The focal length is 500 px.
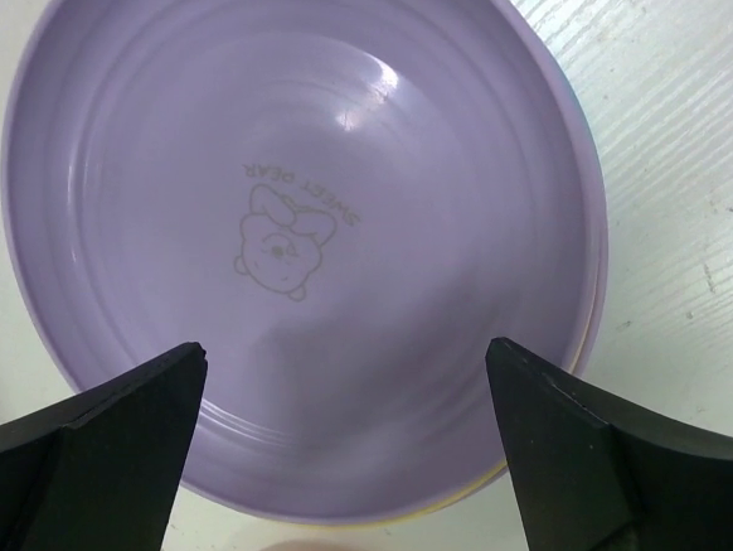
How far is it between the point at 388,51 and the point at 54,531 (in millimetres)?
157

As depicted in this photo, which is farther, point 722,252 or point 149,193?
point 149,193

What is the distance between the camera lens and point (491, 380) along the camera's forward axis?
0.145m

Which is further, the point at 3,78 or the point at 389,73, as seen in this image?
the point at 3,78

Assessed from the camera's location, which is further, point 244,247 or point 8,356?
point 8,356

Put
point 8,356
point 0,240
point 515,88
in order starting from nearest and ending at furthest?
point 515,88, point 0,240, point 8,356

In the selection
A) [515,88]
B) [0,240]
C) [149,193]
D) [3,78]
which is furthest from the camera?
[0,240]

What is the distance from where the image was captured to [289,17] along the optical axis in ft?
0.564

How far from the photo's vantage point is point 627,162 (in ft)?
0.531

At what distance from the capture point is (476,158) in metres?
0.169

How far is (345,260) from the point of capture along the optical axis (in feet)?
0.629

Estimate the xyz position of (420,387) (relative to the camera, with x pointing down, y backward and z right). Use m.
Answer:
(0.043, -0.190, 0.021)

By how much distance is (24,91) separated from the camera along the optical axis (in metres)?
0.182

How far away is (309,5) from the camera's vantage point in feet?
0.555

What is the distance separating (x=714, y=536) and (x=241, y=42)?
0.616ft

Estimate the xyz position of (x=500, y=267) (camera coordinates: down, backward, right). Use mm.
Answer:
(-3, -171, 46)

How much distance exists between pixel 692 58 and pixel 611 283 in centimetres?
7.2

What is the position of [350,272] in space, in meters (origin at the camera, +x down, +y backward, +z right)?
(-0.001, -0.192, -0.006)

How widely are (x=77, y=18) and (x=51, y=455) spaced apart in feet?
0.535

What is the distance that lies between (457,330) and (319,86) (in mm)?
101

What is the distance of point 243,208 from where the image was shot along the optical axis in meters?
0.200

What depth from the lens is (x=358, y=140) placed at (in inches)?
7.04

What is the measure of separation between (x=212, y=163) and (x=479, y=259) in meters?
0.111
